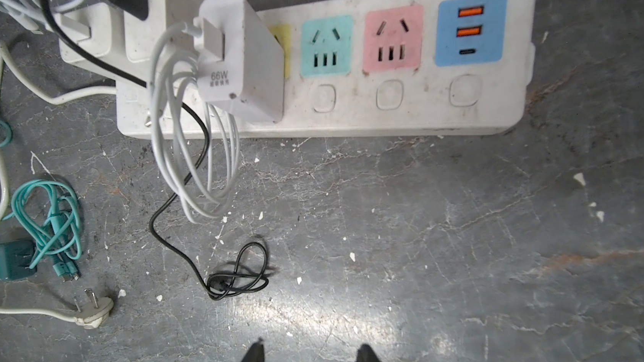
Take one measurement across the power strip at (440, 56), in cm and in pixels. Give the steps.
Actual size ~ 14.5 cm
Edge pixels: (285, 59), (534, 55)
Apparent size = sqrt((534 - 285)**2 + (59 - 55)**2) = 249 px
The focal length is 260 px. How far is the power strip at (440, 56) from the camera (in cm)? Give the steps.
Distance from the camera = focal length * actual size / apparent size = 260 * 14.5 / 249 = 15.1 cm
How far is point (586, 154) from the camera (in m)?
0.158
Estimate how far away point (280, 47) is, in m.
0.168
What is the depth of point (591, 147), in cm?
15.7
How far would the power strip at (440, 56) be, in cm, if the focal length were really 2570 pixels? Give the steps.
Distance from the camera = focal length * actual size / apparent size = 2570 * 14.5 / 249 = 149.7 cm
